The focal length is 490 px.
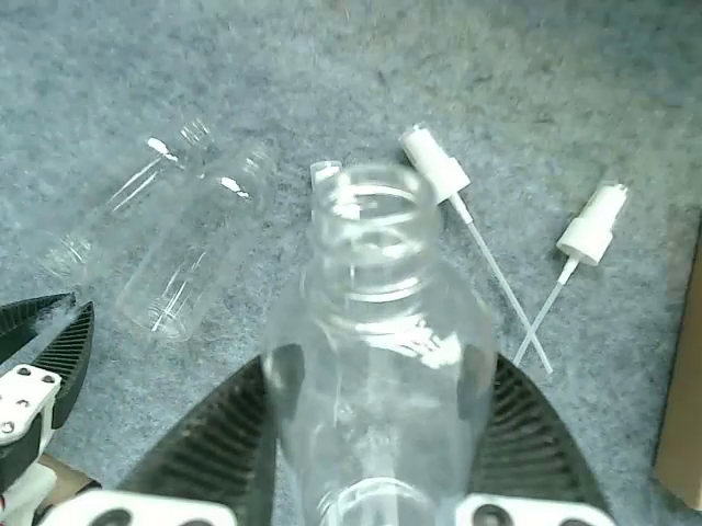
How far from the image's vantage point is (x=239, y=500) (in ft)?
0.267

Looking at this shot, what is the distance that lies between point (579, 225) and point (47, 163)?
29.5cm

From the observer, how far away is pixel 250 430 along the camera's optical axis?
0.097 metres

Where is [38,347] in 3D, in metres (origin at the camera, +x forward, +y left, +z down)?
(0.268, 0.175, 0.046)

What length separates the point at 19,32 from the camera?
27.9 centimetres

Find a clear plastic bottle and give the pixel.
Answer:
(373, 274)

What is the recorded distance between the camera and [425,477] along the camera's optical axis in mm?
107

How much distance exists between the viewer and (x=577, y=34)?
10.50 inches

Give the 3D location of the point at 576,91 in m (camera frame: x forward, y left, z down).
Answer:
(0.268, -0.115, -0.093)

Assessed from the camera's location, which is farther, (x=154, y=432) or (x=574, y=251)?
(x=154, y=432)

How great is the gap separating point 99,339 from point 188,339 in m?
0.051

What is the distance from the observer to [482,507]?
7.4cm

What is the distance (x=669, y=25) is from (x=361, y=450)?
0.283 meters

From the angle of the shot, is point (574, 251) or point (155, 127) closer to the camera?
point (574, 251)

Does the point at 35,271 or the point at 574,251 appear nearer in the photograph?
the point at 574,251

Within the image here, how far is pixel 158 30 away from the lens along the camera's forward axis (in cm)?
27.6

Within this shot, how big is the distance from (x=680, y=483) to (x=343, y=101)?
10.29 inches

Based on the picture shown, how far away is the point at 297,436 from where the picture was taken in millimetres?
111
